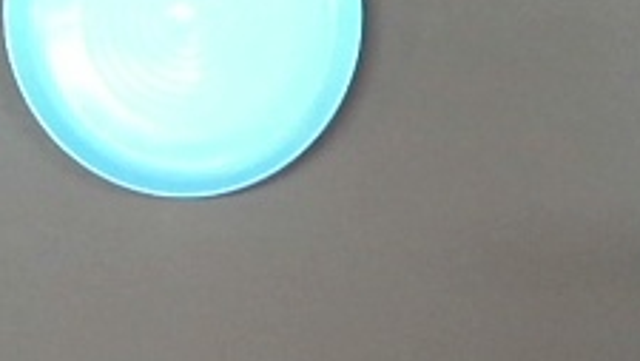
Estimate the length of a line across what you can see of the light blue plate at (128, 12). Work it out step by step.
Actual size ≈ 18.6 cm
Endpoints: (4, 12), (359, 12)
Size in the image = 359 - 4 = 355 px
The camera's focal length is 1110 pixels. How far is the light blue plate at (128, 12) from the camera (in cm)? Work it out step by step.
Depth = focal length * actual size / size in the image = 1110 * 18.6 / 355 = 58.2 cm
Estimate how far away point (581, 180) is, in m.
0.599
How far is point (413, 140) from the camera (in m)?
0.597
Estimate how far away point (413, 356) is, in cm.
61.4
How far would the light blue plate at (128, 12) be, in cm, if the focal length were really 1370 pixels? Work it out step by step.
Depth = focal length * actual size / size in the image = 1370 * 18.6 / 355 = 71.8 cm
